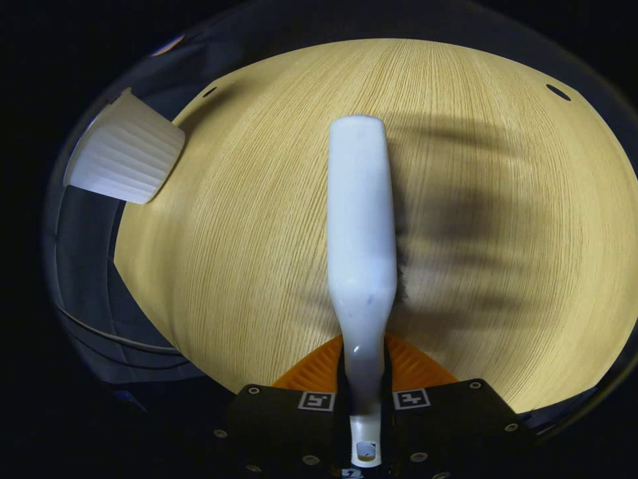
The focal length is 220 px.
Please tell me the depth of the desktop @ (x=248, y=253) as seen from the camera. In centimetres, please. 19.3
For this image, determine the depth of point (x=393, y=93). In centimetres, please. 17.1
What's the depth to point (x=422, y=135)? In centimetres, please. 15.4
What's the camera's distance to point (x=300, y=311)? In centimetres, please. 16.7
